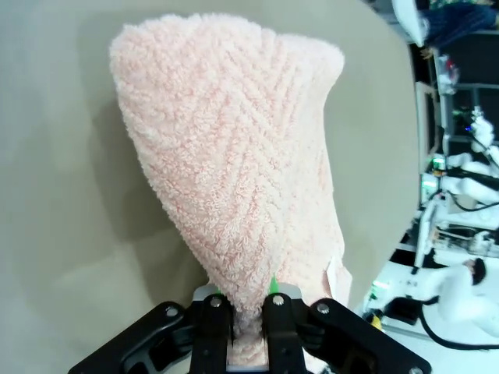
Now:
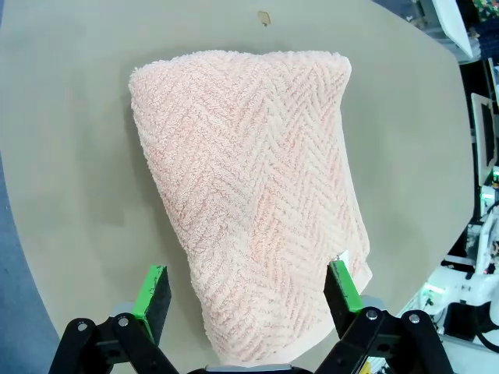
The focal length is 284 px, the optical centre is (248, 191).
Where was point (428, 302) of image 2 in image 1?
[371, 297]
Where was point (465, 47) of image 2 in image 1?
[415, 34]
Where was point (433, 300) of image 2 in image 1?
[377, 294]
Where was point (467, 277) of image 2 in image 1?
[413, 272]
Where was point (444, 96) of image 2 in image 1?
[395, 85]
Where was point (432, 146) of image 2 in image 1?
[380, 142]
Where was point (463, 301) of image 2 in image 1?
[409, 296]
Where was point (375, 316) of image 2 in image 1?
on the gripper
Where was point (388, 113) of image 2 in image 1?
[335, 106]
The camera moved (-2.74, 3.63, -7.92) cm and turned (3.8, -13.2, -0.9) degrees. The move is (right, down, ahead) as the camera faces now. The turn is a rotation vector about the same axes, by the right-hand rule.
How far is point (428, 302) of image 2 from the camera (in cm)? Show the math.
Match in image 1: (371, 297)
Lens distortion: too large to triangulate
Depth ≈ 82.9 cm
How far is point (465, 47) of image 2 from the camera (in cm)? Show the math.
Match in image 1: (415, 34)
Lens distortion: too large to triangulate
Depth ≈ 90.3 cm
